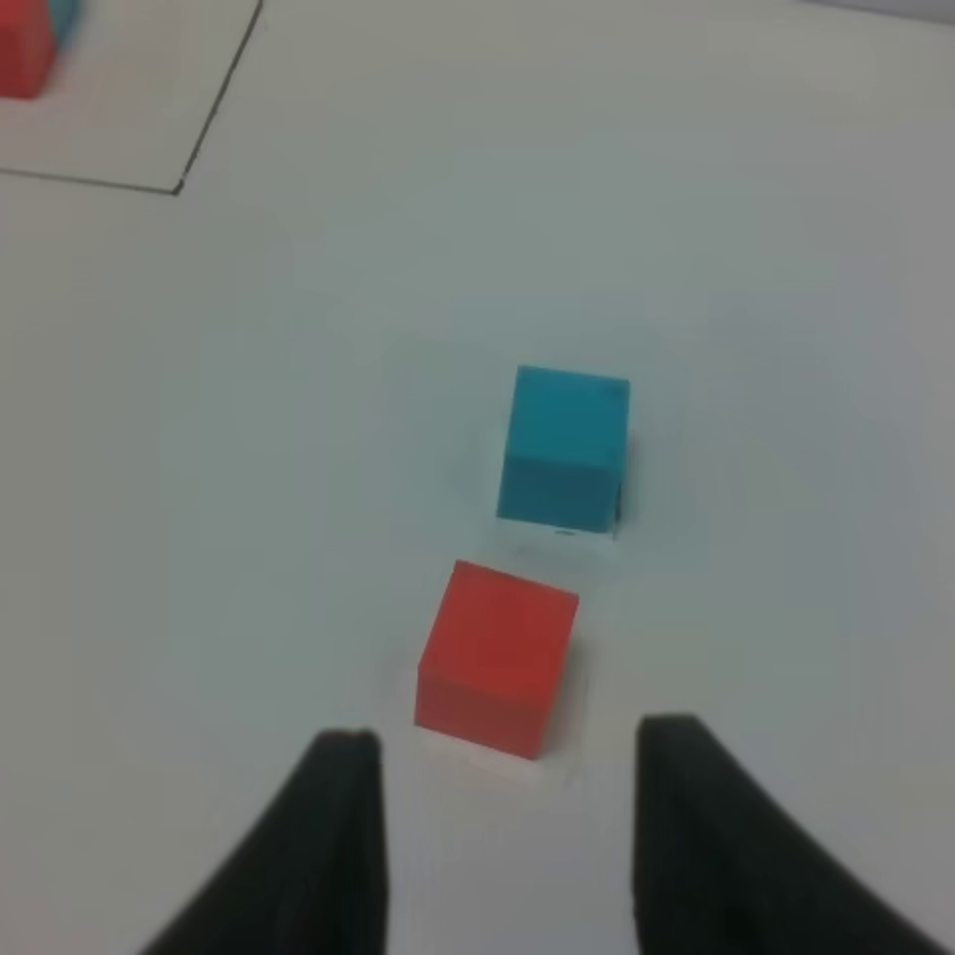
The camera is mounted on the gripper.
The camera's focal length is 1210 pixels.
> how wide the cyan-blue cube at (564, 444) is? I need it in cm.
around 4.2 cm
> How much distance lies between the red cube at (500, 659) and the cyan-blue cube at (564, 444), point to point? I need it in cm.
around 8.5 cm
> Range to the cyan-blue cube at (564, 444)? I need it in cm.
around 41.1 cm
